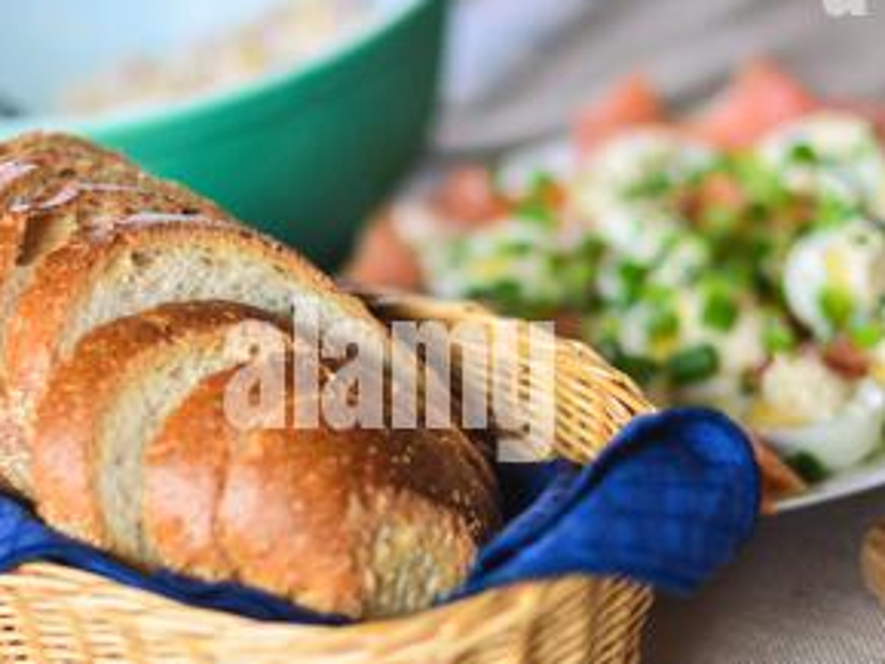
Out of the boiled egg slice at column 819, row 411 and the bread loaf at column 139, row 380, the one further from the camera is the boiled egg slice.
